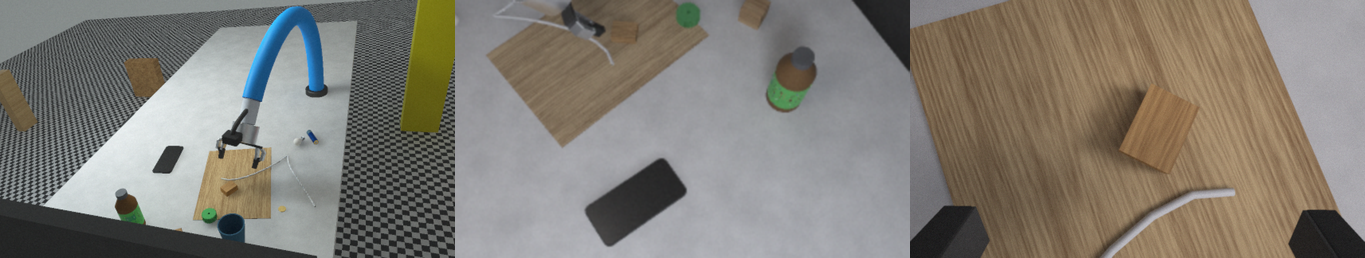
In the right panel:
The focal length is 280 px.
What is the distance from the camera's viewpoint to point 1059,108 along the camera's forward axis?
16.8 cm

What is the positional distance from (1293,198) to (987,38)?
0.213 m

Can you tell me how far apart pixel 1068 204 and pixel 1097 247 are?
0.096ft

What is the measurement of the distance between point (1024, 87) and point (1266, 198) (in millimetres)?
164

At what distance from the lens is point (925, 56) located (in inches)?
6.46

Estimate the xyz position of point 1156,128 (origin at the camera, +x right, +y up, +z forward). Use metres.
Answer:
(0.011, 0.000, 0.153)

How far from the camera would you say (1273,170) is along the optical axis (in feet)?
0.576

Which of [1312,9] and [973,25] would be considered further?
[1312,9]

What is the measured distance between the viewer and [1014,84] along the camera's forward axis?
16.7 centimetres

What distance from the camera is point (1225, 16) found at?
0.186m

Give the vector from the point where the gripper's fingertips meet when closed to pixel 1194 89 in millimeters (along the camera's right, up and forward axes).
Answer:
(36, 56, 90)

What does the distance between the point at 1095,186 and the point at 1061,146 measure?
31 mm

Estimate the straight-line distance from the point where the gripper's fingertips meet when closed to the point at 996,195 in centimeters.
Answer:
10.8

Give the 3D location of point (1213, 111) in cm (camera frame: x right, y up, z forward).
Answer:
(4.8, 1.1, 17.7)

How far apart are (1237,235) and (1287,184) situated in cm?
4.6

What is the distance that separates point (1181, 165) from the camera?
0.171m

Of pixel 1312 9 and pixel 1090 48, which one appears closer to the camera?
pixel 1090 48

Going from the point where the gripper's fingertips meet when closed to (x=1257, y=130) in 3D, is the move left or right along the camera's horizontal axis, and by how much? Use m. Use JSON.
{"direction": "right", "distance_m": 0.077}

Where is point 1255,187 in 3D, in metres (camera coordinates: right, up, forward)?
(0.073, -0.036, 0.173)

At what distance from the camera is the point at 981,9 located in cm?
17.1

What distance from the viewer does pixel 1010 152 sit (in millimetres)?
162

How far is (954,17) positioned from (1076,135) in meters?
0.103

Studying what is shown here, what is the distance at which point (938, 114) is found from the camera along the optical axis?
0.161m

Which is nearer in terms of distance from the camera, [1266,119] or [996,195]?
[996,195]
